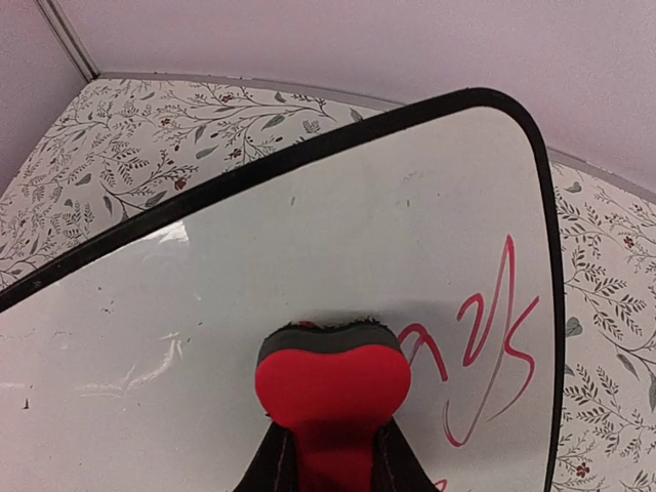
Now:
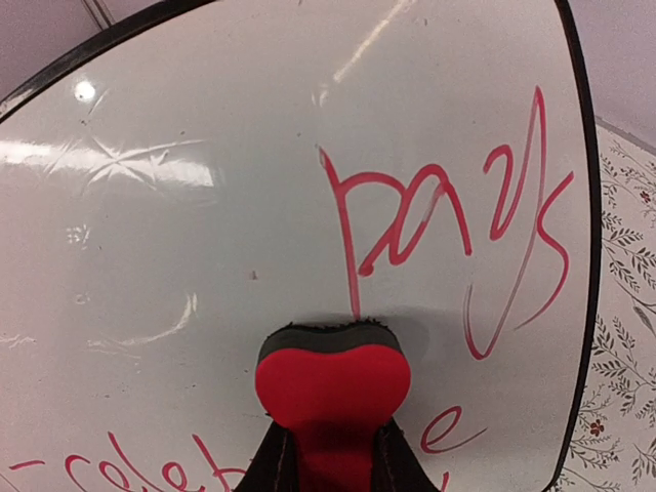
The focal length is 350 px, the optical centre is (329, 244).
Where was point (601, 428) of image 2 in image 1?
[586, 470]
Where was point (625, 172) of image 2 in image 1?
[609, 219]
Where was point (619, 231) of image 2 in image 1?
[603, 281]
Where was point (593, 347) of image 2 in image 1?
[578, 399]
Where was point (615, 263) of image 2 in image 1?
[599, 315]
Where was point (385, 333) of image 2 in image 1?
on the gripper
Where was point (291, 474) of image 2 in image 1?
on the gripper
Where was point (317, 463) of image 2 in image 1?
on the gripper
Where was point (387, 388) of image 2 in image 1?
on the gripper
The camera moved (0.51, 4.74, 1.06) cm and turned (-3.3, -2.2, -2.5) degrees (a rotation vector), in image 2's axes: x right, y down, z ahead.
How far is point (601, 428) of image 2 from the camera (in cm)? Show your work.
In image 1: (586, 470)
Lens distortion: too large to triangulate
Depth by eye ≈ 19.7 cm
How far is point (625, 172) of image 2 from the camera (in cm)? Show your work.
In image 1: (609, 219)
Lens distortion: too large to triangulate
Depth by eye ≈ 28.4 cm
